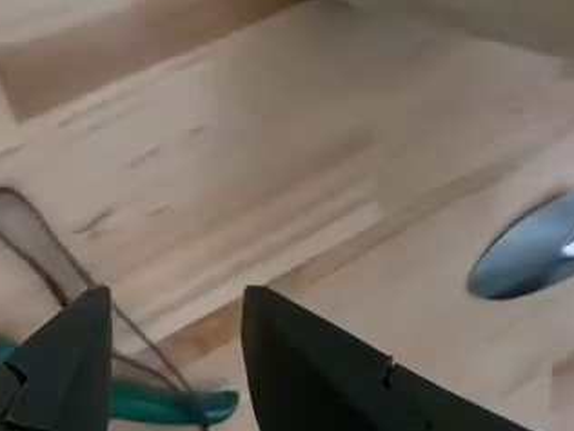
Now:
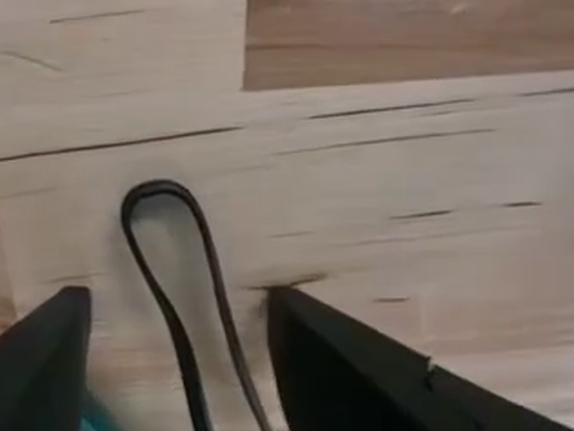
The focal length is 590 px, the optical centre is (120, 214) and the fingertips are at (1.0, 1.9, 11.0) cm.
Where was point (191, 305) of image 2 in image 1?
[49, 259]
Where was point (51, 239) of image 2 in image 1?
out of view
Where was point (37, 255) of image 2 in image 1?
out of view
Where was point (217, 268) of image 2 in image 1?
[49, 230]
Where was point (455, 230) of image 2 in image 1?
[169, 159]
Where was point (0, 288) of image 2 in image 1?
out of view
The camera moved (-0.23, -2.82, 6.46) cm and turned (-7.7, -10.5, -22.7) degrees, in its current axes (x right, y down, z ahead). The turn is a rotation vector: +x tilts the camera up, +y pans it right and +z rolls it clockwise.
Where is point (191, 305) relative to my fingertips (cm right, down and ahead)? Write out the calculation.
Same point in image 1: (49, 259)
Lens distortion: small
With the camera's turn undone = (49, 259) rotated by (7.7, 10.5, 22.7) degrees = (159, 172)
Disparity in y = 172 - 305 = -133 px
Pixels from centre = 172 - 214 = -42 px
Depth = (focal length · move down - pixels from centre · move ahead) / disparity = (590 · (-2.82) - (-42) · 6.46) / (-133) = (-1663.8 - (-271.32)) / (-133) = -1392.48 / (-133) = 10.5 cm
Right of the camera = (x - centre x) · depth / focal length = (191 - 120) · 10.5 / 590 = 1.3 cm
Down from the camera = (y - centre y) · depth / focal length = (305 - 214) · 10.5 / 590 = 1.6 cm
Offset = (right, down, depth) - fingertips = (1.3, 1.6, 10.5) - (1.0, 1.9, 11.0) = (0.3, -0.3, -0.5) cm
Is that point where the fingertips would close? yes
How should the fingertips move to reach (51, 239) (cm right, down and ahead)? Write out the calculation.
Same point in image 1: out of view, so can't triangulate
Depth by eye ≈ 9.1 cm
Right of the camera = (x - centre x) · depth / focal length = (51 - 120) · 9.1 / 590 = -1.1 cm
Down from the camera = (y - centre y) · depth / focal length = (239 - 214) · 9.1 / 590 = 0.4 cm
Offset = (right, down, depth) - fingertips = (-1.1, 0.4, 9.1) - (1.0, 1.9, 11.0) = (-2.1, -1.5, -1.9) cm
Is that point where the fingertips would close? no
